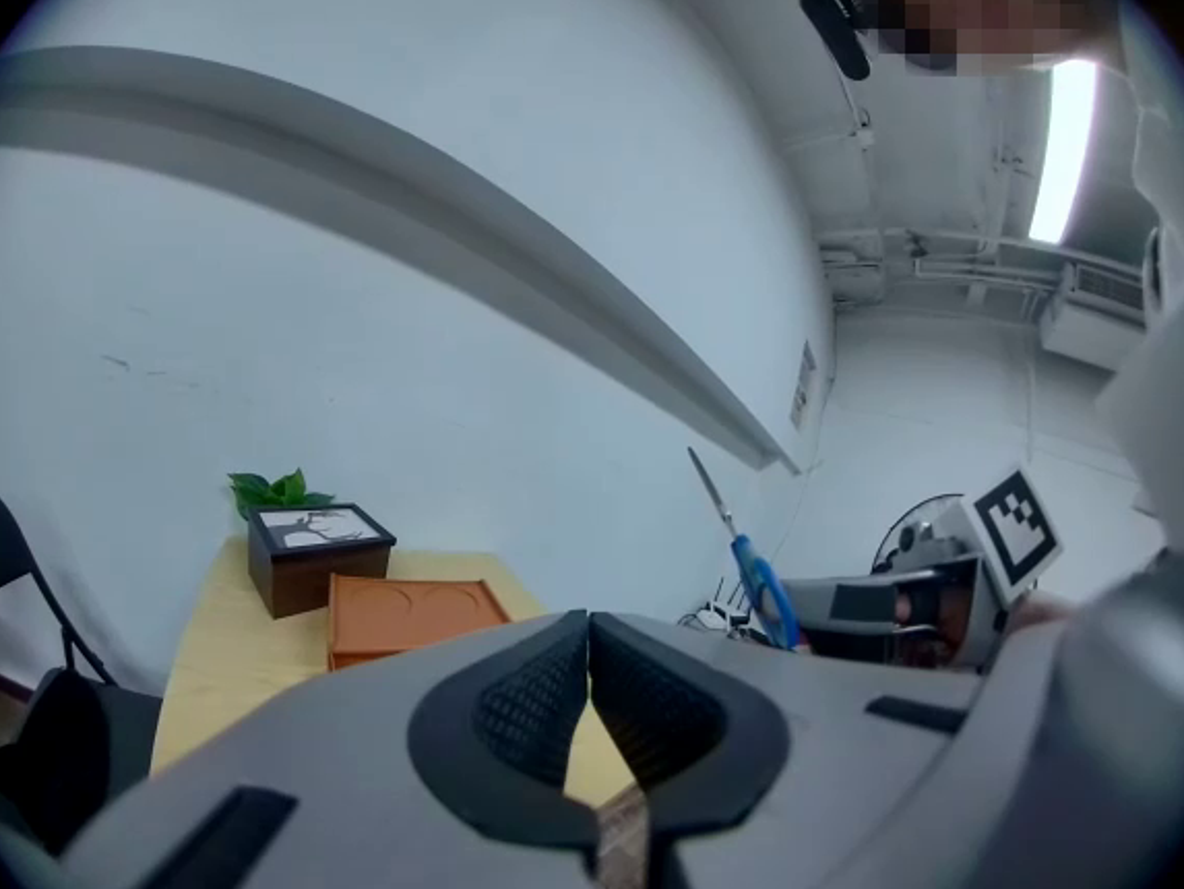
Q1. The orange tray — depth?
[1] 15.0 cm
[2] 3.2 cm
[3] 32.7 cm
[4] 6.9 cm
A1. [3]

